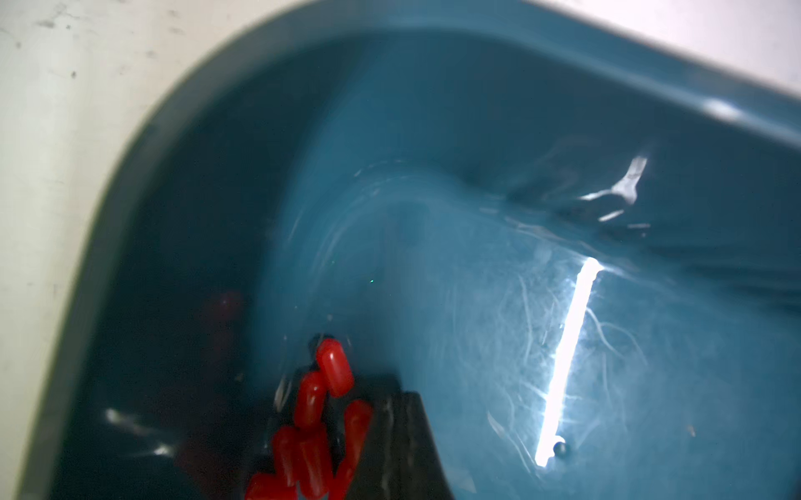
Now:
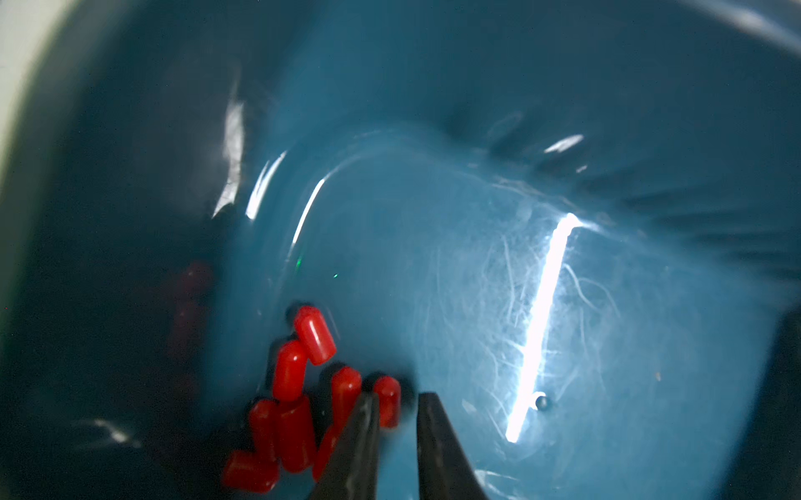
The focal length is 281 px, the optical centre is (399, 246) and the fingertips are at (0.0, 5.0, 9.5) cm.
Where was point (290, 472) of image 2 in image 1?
[308, 498]
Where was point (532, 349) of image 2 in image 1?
[551, 393]
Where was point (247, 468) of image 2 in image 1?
[268, 490]
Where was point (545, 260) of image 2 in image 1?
[566, 304]
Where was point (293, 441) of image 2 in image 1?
[311, 468]
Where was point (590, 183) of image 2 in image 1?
[612, 231]
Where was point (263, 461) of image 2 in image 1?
[283, 485]
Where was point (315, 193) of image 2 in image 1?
[339, 233]
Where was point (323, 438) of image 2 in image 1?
[338, 468]
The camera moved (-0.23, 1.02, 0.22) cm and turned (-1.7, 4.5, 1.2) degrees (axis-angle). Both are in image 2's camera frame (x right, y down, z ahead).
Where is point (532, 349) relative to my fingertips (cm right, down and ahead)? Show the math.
Same point in image 1: (551, 393)
Lens distortion: small
With the camera's turn undone = (551, 393) rotated by (1.7, -4.5, -1.2) degrees = (524, 374)
Disparity in y = 374 - 349 = 25 px
Pixels from centre = 374 - 246 = 128 px
Depth = (focal length * move down - pixels from centre * move ahead) / disparity = (281 * 1.02 - 128 * 0.22) / 25 = (286.62 - 28.16) / 25 = 258.46 / 25 = 10.3 cm
Right of the camera: about 4.9 cm
Down from the camera: about 3.6 cm
Offset = (right, down, depth) - fingertips = (4.9, 3.6, 10.3) - (0.0, 5.0, 9.5) = (4.9, -1.4, 0.8) cm
Between the fingers? maybe
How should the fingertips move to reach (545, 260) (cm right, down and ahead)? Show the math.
Same point in image 1: (566, 304)
Lens distortion: small, but non-square pixels can throw off triangulation
Depth by eye: about 10.2 cm
Right of the camera = (x - centre x) * depth / focal length = (545 - 399) * 10.2 / 281 = 5.3 cm
Down from the camera = (y - centre y) * depth / focal length = (260 - 246) * 10.2 / 281 = 0.5 cm
Offset = (right, down, depth) - fingertips = (5.3, 0.5, 10.2) - (0.0, 5.0, 9.5) = (5.3, -4.5, 0.7) cm
Between the fingers? no
